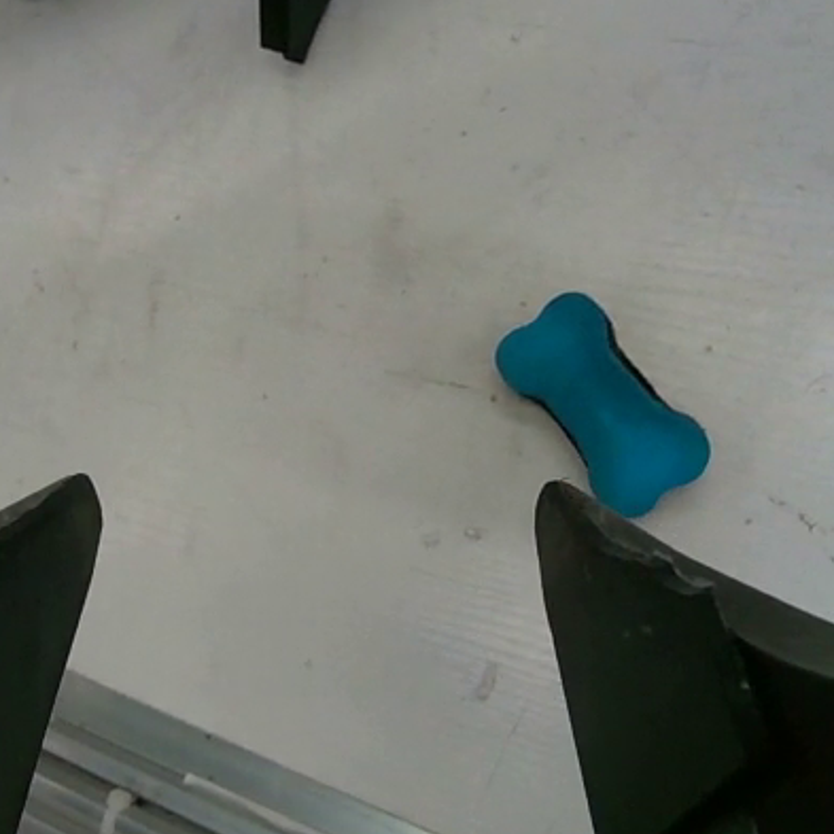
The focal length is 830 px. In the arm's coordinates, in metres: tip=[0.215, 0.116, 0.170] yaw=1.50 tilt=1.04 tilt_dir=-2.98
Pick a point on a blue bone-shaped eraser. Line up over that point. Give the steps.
Blue bone-shaped eraser: pixel (644, 448)
Where the gripper would land: (494, 496)
Gap right in the picture ≈ 0.051 m
Gap up in the picture ≈ 0.015 m
Picture right, in the arm's axes = (cos(yaw), sin(yaw)) = (cos(1.50), sin(1.50)) = (0.071, 0.997)
Picture up, in the arm's axes = (-sin(yaw), cos(yaw)) = (-0.997, 0.071)
Move = gap right × picture right + gap up × picture up = 0.051 × (0.071, 0.997) + 0.015 × (-0.997, 0.071) = (-0.011, 0.052) m
Target = tip + move = (0.215, 0.116) + (-0.011, 0.052) = (0.204, 0.168) m
Distance to move = √((-0.011)² + 0.052²) = 0.053 m
Lined up before moving (within 0.02 m)? 0.053 ≥ 0.02, so no
